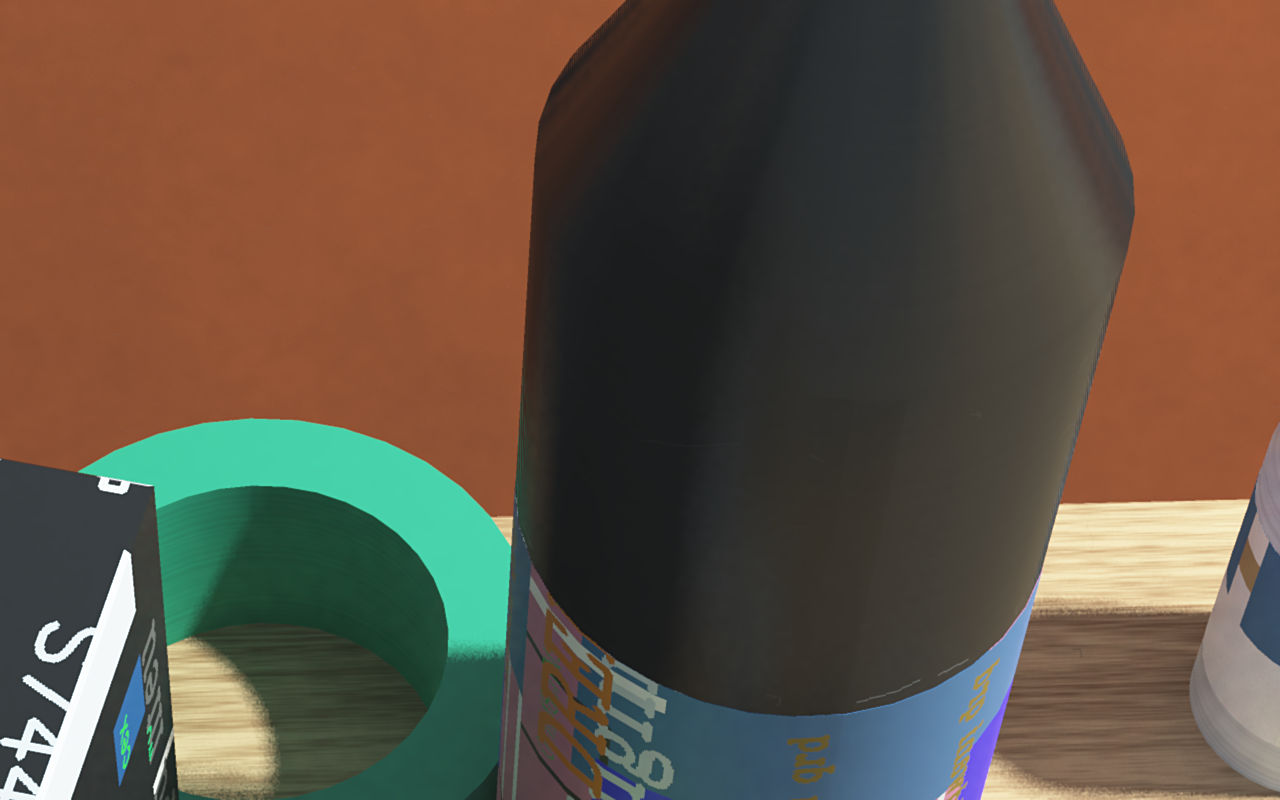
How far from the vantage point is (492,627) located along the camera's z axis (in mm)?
643

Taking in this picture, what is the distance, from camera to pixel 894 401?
447mm

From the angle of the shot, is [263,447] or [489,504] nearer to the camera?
[263,447]

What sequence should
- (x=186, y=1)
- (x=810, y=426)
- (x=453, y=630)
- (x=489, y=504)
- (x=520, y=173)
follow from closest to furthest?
1. (x=810, y=426)
2. (x=453, y=630)
3. (x=186, y=1)
4. (x=520, y=173)
5. (x=489, y=504)

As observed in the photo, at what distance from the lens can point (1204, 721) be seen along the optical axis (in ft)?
2.277

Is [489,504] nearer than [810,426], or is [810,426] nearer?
[810,426]

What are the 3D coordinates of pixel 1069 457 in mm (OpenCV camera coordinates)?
(66, 9, 499)

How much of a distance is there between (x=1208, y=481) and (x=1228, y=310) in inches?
3.84

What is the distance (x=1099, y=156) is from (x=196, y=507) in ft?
0.860

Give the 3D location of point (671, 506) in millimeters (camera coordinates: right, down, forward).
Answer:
(5, 16, 474)

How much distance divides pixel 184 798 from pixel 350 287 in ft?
1.589

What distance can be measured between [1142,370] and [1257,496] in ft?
1.660

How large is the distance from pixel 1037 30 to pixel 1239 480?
78.7 cm

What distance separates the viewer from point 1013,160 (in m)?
0.441

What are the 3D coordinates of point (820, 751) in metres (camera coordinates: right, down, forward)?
(0.029, 0.056, 0.513)

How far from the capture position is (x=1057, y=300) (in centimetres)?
45.3

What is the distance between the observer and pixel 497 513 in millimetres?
1186

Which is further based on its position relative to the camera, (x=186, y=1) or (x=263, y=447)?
(x=186, y=1)

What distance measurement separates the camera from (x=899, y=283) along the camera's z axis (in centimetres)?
44.0

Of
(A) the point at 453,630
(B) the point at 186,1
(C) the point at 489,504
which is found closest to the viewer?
(A) the point at 453,630

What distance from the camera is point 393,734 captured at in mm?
683

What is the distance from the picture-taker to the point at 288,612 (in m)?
0.696

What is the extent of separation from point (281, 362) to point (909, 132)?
0.698m
